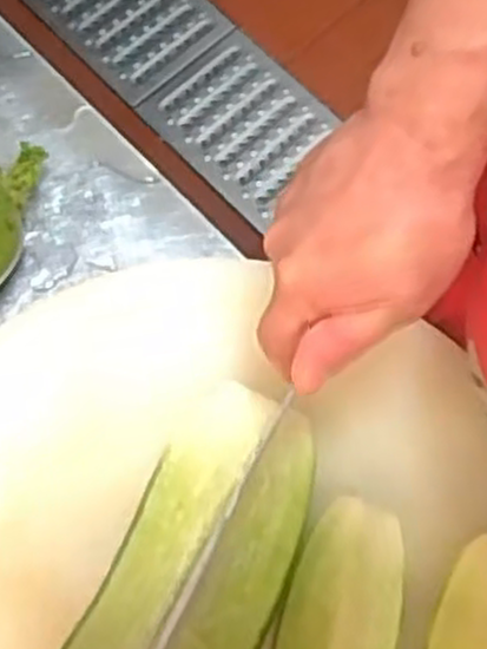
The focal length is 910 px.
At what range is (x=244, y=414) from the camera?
1.616ft

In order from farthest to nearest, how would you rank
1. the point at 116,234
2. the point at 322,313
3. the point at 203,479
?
the point at 116,234 → the point at 203,479 → the point at 322,313

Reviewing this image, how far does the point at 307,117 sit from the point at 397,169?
1.162 metres

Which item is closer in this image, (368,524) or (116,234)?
(368,524)

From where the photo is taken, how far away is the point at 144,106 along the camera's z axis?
1.505 m

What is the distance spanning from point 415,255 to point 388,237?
0.046 feet

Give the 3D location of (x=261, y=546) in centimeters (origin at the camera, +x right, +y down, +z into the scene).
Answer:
(0.9, 10.8, 47.9)

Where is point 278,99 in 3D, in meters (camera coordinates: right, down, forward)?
(0.061, -0.385, 1.512)

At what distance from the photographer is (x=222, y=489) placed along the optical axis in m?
0.484

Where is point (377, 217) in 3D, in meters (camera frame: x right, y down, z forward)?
(0.056, -0.045, 0.375)

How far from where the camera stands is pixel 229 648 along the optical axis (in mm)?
465

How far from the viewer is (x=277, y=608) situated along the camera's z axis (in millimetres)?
477

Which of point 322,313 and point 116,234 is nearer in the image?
point 322,313

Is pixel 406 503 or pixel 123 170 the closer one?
pixel 406 503

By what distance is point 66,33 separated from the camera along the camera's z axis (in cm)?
153.8

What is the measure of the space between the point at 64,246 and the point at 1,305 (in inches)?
2.20

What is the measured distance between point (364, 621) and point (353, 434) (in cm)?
9.9

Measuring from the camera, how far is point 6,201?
0.547 m

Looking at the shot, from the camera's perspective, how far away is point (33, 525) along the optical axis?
1.652ft

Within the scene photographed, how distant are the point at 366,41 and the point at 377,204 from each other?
4.148 feet

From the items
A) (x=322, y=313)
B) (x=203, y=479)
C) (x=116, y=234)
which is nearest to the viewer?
(x=322, y=313)

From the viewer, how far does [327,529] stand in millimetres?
487

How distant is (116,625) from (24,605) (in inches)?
2.67
